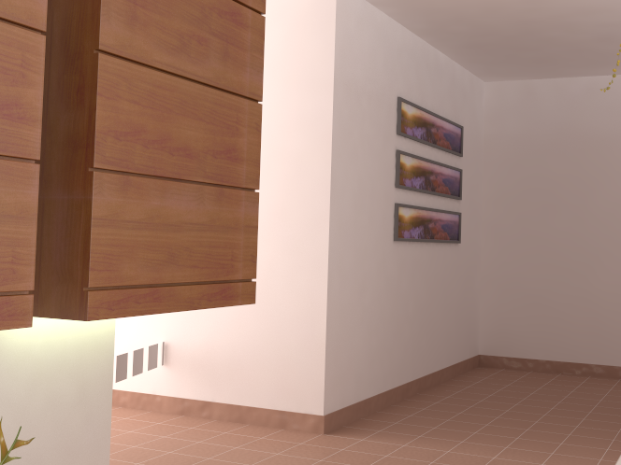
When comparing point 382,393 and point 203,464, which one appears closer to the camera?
point 203,464

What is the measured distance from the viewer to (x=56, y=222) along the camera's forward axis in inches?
96.4

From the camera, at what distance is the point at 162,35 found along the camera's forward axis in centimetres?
264

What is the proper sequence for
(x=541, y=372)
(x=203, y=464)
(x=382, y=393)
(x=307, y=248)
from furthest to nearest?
(x=541, y=372) → (x=382, y=393) → (x=307, y=248) → (x=203, y=464)

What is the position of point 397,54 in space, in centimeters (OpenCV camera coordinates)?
(57, -117, 539)

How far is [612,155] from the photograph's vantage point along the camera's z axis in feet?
22.0

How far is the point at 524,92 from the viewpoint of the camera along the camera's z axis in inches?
278

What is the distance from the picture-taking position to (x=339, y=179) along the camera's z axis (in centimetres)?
465

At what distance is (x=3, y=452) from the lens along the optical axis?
94.2 inches

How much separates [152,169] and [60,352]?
707 millimetres

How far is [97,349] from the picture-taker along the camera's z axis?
2965 mm

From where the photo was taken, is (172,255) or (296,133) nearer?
(172,255)

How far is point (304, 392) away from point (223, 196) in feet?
6.36

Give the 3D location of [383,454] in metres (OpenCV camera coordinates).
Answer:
(0.36, 1.10, 4.13)

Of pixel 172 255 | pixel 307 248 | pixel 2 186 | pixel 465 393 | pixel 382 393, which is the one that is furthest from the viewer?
pixel 465 393

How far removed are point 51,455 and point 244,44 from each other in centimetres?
157

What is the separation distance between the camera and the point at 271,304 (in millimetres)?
4707

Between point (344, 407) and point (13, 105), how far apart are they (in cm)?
310

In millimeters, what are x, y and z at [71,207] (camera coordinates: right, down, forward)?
(-683, -72, 2422)

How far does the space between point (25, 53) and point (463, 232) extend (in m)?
5.01

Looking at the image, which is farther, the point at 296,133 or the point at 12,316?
the point at 296,133

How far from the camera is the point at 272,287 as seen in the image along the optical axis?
4708 millimetres

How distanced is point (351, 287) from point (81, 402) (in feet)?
7.17
